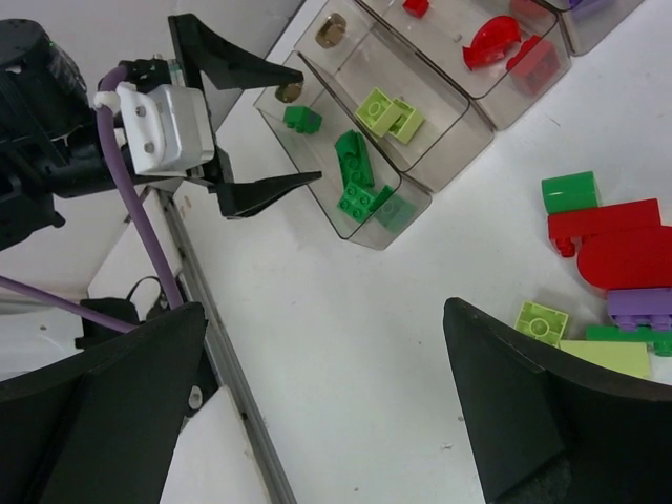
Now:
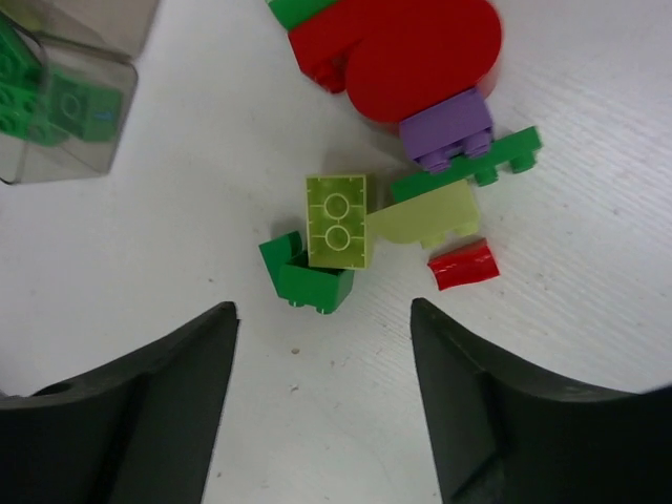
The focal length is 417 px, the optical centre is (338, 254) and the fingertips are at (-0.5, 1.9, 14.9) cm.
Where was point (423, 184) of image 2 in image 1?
[611, 335]
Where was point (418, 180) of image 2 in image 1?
[608, 330]
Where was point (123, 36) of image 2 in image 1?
[434, 179]
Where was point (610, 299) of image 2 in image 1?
out of view
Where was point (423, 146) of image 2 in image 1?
[621, 310]
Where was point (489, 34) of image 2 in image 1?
out of view
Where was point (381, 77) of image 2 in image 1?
[604, 259]
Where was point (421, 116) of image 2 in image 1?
[625, 291]
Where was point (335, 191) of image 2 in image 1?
[541, 317]
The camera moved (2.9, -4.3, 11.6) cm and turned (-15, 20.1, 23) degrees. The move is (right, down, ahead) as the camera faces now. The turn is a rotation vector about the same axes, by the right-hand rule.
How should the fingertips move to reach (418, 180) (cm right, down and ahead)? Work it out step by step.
Same point in image 1: (608, 330)
Lens distortion: small
With the camera's turn undone = (608, 330) rotated by (15, -20.1, -23) degrees = (424, 148)
Disparity in y = 148 - 180 = -32 px
Pixels from centre = 148 - 254 = -106 px
Depth = (focal length * move down - pixels from centre * move ahead) / disparity = (417 * (-4.3) - (-106) * 11.6) / (-32) = (-1793.1 - (-1229.6)) / (-32) = -563.5 / (-32) = 17.6 cm
Right of the camera = (x - centre x) * depth / focal length = (418 - 338) * 17.6 / 417 = 3.4 cm
Down from the camera = (y - centre y) * depth / focal length = (180 - 254) * 17.6 / 417 = -3.1 cm
From the fingertips = (right, down, depth) - fingertips = (3.4, -3.1, 17.6) - (-0.5, 1.9, 14.9) = (3.9, -5.0, 2.7) cm
Between the fingers? no
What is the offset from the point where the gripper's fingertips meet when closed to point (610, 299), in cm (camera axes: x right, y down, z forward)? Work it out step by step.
Same point in image 1: out of view, so can't triangulate
Depth ≈ 19.9 cm
Right of the camera ≈ 13.2 cm
Down from the camera ≈ 2.2 cm
From the fingertips = (right, down, depth) - fingertips = (13.2, 2.2, 19.9) - (-0.5, 1.9, 14.9) = (13.7, 0.3, 5.0) cm
Between the fingers? no
